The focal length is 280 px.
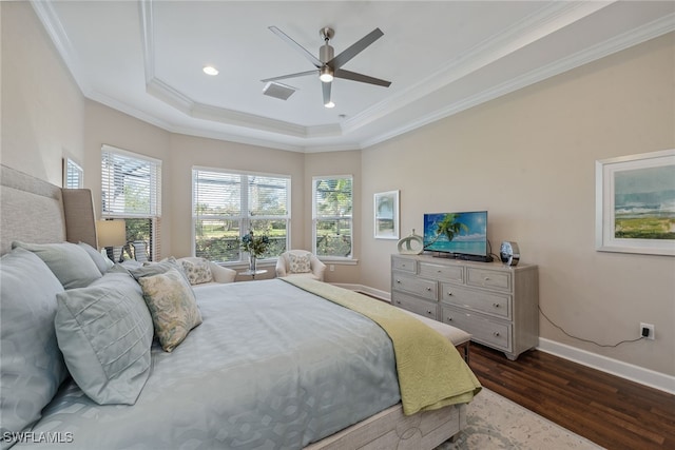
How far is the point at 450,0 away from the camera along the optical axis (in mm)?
2158

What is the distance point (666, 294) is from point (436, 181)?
8.02ft

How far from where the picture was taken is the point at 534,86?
293 cm

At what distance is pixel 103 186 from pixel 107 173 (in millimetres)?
162

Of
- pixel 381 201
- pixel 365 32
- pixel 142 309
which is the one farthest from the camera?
pixel 381 201

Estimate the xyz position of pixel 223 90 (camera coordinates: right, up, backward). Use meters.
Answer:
(-1.44, 1.70, -3.53)

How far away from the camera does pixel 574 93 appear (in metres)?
2.65

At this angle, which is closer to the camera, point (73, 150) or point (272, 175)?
point (73, 150)

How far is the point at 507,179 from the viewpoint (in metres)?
3.19

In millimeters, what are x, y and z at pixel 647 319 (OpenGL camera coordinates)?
(2508, -769, -2271)

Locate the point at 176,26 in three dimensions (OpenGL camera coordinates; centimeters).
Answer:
(-138, 170, -240)

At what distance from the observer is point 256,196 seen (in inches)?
199

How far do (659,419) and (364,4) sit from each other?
3.60 m

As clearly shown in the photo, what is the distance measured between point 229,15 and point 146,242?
3091 millimetres

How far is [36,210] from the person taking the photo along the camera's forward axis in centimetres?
161

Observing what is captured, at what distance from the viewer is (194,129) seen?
14.4ft

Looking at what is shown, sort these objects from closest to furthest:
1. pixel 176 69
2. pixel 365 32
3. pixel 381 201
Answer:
pixel 365 32 → pixel 176 69 → pixel 381 201

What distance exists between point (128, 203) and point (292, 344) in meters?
3.54

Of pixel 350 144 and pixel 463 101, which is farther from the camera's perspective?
pixel 350 144

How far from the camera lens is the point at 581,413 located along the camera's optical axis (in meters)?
1.93

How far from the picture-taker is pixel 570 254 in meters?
2.70

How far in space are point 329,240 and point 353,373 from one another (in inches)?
166

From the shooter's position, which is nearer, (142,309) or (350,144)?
(142,309)
